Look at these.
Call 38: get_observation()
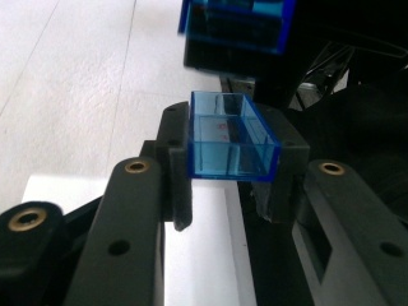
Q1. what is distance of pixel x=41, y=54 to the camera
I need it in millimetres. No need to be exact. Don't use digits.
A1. two hundred eighty-one millimetres

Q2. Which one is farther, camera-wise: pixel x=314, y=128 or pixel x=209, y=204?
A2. pixel x=314, y=128

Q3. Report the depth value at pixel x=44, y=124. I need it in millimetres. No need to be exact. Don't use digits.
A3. two hundred thirty-one millimetres

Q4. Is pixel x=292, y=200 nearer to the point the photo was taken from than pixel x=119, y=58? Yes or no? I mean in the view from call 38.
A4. yes

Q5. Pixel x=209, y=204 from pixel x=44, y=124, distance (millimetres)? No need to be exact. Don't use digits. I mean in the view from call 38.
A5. one hundred fifty-five millimetres

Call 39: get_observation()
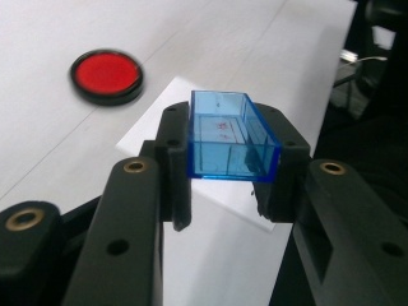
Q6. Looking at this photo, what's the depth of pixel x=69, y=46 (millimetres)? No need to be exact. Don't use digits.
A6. two hundred ninety-two millimetres

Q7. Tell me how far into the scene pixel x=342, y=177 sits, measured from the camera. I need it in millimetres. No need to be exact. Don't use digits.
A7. seventy-six millimetres

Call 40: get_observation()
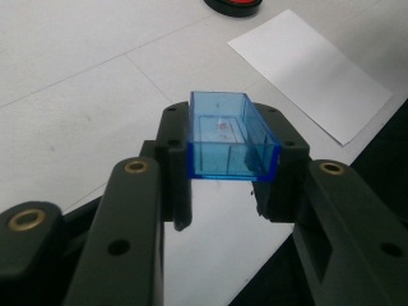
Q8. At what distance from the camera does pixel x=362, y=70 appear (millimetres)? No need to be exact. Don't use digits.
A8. two hundred ninety-six millimetres

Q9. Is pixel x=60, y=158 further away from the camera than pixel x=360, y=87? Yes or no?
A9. no

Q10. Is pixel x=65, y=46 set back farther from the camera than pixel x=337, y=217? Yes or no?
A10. yes

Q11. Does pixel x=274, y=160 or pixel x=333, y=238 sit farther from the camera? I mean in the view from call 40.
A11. pixel x=274, y=160

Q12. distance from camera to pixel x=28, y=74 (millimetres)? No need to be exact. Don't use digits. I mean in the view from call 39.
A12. two hundred sixty-one millimetres

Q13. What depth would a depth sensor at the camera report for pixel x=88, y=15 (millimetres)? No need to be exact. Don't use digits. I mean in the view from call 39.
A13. three hundred twenty-six millimetres

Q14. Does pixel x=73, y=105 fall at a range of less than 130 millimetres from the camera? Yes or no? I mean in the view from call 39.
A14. no

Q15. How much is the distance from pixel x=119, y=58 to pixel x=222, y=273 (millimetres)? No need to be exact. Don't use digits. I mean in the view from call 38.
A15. two hundred forty-five millimetres

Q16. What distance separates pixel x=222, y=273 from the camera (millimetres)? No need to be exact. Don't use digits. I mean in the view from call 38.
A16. one hundred ninety-one millimetres

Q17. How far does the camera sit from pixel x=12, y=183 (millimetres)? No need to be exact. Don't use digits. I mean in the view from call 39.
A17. two hundred two millimetres

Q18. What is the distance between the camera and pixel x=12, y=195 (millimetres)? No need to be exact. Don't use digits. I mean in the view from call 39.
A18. one hundred ninety-seven millimetres

